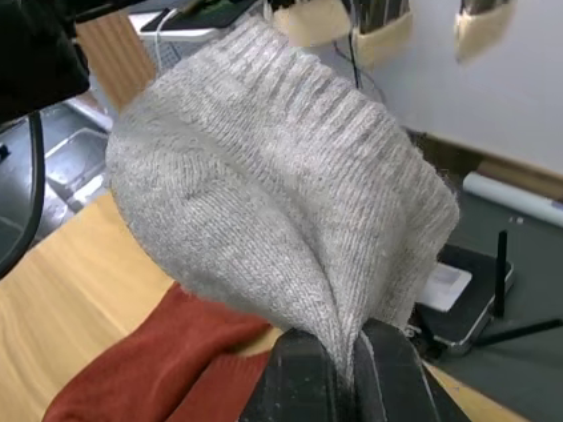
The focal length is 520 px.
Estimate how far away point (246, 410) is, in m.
0.07
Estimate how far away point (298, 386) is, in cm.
7.1
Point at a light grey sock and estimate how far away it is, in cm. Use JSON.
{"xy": [272, 187], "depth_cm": 11.0}
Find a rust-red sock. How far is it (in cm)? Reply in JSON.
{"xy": [104, 414], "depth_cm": 32.5}
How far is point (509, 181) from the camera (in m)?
1.15
